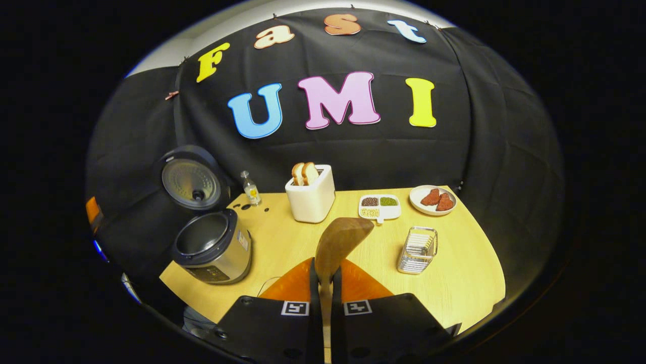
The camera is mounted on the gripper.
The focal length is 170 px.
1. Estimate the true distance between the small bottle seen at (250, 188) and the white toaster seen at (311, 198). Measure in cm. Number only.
36.4
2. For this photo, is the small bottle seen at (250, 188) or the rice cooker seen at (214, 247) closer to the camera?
rice cooker
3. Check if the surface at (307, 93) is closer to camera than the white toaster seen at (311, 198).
No.
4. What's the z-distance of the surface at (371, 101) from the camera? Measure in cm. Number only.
64.5
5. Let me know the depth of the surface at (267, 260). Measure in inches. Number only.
17.0
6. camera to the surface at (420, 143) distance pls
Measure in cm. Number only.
71.3
